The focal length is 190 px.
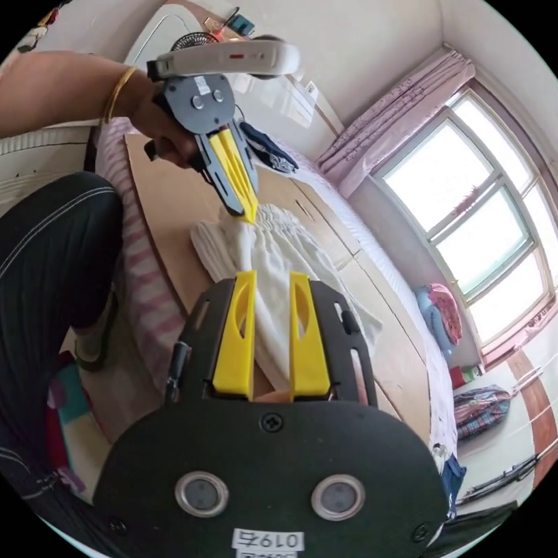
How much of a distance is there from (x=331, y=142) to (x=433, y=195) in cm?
189.3

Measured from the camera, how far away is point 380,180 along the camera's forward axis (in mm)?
2735

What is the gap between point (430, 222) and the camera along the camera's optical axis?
8.292 ft

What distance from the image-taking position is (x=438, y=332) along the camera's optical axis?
73.60 inches

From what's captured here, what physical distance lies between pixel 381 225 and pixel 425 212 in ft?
2.809

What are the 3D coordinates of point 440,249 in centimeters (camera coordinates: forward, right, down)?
(250.6, 268.9, -46.8)

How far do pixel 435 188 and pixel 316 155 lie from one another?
2.064m

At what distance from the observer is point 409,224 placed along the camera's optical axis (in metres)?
2.538

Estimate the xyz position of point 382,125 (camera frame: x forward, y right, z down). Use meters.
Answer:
(2.087, 1.595, -2.296)

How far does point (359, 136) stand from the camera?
2297mm

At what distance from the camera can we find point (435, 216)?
2.460 meters

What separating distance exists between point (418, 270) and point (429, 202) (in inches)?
45.88

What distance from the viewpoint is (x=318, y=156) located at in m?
2.635

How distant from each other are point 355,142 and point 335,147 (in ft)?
1.111

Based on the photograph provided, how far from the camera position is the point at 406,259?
2640 mm

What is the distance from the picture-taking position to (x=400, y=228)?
261.6cm

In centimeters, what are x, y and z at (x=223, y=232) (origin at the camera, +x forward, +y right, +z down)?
(34.4, -10.4, -8.7)
